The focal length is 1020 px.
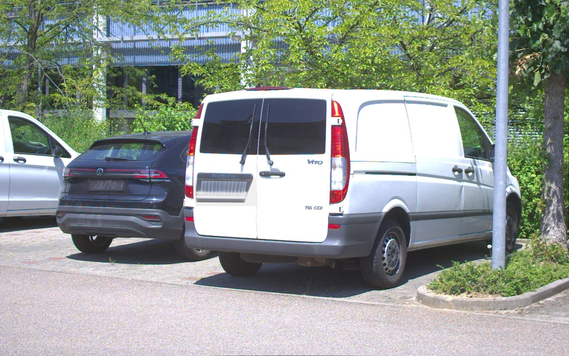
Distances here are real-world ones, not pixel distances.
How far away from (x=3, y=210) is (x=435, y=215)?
739 centimetres

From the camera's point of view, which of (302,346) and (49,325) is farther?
(49,325)

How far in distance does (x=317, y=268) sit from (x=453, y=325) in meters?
1.73

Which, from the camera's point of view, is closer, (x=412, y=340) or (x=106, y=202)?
(x=412, y=340)

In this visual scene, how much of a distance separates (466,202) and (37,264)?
16.2 feet

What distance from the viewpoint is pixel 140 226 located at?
11235mm

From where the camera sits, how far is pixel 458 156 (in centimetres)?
1070

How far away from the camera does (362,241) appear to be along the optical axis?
897 centimetres

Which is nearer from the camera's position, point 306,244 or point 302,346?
point 302,346

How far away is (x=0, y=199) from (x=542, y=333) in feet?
31.0

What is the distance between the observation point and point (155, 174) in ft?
36.9

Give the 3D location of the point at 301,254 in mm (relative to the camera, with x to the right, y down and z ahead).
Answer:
(171, 702, 9007)

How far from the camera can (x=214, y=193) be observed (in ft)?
31.6

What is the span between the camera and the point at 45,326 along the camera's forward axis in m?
8.15

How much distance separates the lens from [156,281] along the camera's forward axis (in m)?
10.4

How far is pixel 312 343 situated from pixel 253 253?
6.42 feet

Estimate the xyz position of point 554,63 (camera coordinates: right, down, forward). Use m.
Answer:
(2.70, -1.10, 10.08)

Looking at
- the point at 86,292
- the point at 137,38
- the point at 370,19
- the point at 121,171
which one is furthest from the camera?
the point at 137,38

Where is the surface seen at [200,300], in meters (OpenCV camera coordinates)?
(-0.74, 1.14, 9.24)

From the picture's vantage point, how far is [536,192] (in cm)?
1336

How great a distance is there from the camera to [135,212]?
442 inches

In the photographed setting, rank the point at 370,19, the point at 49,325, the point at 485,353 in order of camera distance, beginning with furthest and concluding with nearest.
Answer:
1. the point at 370,19
2. the point at 49,325
3. the point at 485,353

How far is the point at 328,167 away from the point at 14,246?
6039 millimetres
